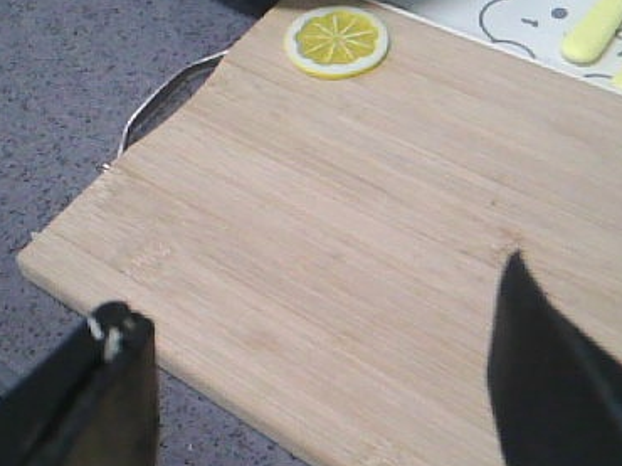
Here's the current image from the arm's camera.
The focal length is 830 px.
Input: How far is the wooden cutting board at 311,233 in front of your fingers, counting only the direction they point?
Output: Roughly 0.241 metres ahead of the tips.
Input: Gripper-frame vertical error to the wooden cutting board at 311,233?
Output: You'd move 0.108 metres down.
